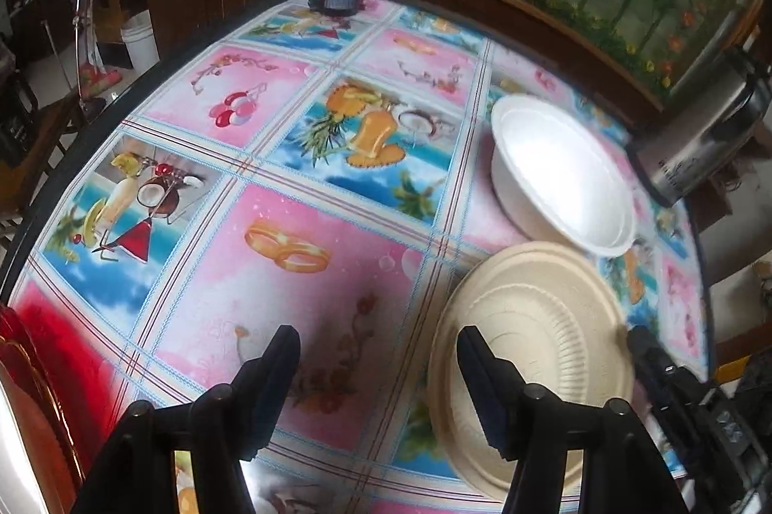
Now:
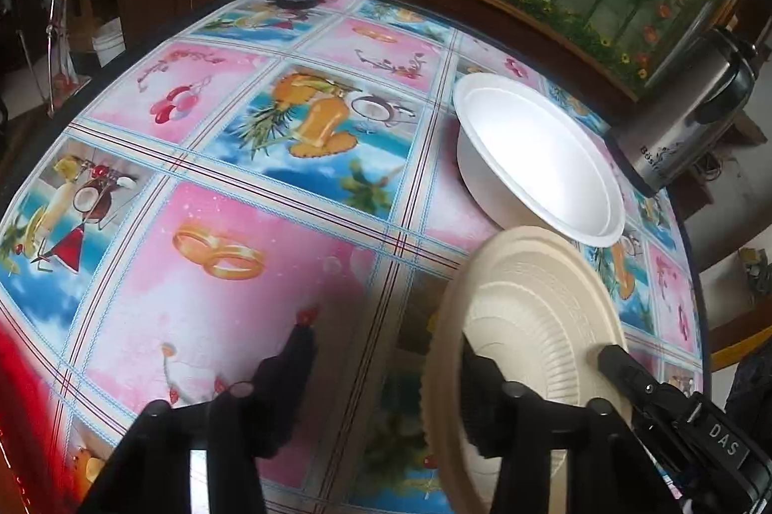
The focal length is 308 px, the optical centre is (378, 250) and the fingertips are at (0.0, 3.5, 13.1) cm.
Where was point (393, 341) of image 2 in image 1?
[435, 329]
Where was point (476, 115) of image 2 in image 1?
[510, 136]
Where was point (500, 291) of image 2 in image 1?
[518, 291]
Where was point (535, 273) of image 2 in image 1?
[550, 279]
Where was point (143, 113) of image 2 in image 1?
[202, 116]
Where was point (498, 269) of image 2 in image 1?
[517, 274]
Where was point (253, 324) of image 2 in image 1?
[320, 312]
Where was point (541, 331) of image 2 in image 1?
[555, 323]
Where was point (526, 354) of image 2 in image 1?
[541, 342]
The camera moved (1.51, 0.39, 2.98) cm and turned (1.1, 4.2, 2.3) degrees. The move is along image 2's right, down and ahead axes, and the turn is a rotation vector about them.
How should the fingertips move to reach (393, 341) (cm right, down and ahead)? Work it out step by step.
Match in image 1: (435, 329)
Lens distortion: too large to triangulate
Estimated depth ≈ 14.4 cm
Right of the camera = (x - centre x) * depth / focal length = (393 - 378) * 14.4 / 308 = 0.7 cm
Down from the camera = (y - centre y) * depth / focal length = (341 - 250) * 14.4 / 308 = 4.3 cm
From the fingertips = (right, down, depth) - fingertips = (0.7, 4.3, 14.4) - (0.0, 3.5, 13.1) = (0.7, 0.8, 1.3) cm
Between the fingers? maybe
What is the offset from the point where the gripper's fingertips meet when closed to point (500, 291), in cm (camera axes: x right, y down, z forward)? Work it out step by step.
Match in image 1: (518, 291)
Lens distortion: small
Corrected for the turn = (518, 291) rotated by (-1.1, -4.2, -2.3) degrees = (493, 291)
Shift in x = 493 - 500 = -7 px, too small to triangulate
Estimated depth ≈ 14.4 cm
Right of the camera ≈ 6.1 cm
Down from the camera ≈ 2.0 cm
From the fingertips = (right, down, depth) - fingertips = (6.1, 2.0, 14.4) - (0.0, 3.5, 13.1) = (6.1, -1.5, 1.3) cm
Between the fingers? no
